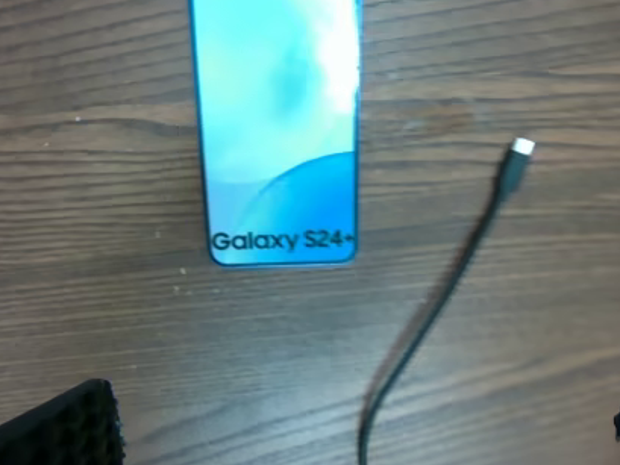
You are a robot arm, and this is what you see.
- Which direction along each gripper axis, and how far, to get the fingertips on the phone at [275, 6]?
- Left: 3.6 centimeters; up: 6.6 centimeters; forward: 17.1 centimeters
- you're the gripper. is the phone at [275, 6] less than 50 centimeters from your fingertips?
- Yep
